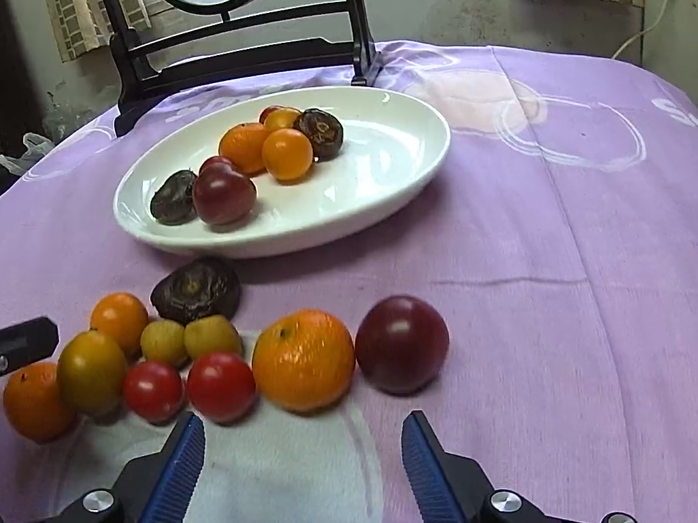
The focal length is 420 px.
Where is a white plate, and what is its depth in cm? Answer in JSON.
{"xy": [371, 171], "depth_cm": 28.8}
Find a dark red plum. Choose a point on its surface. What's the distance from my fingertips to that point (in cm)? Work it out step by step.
Where the fingertips would meet: at (307, 429), depth ≈ 12.9 cm
Dark red plum: at (403, 344), depth ≈ 15.5 cm
Ahead = object depth - fingertip depth = 15.5 - 12.9 = 2.6 cm
Right of the fingertips ≈ 3.6 cm
Down from the fingertips ≈ -2.5 cm
Distance = √(ahead² + right² + down²) = √(2.6² + 3.6² + (-2.5)²) = 5.1 cm
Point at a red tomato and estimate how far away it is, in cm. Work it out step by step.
Pixel: (221, 386)
Edge pixels: (210, 353), (230, 423)
Size in pixels = √((230 - 210)² + (423 - 353)²) = 73 px
Actual size ≈ 3.1 cm
Depth = focal length × actual size / size in pixels = 420 × 3.1 / 73 = 17.8 cm
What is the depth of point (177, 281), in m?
0.217
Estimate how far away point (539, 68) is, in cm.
38.8
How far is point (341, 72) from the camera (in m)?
0.473
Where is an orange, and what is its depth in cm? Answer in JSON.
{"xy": [37, 398], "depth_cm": 17.5}
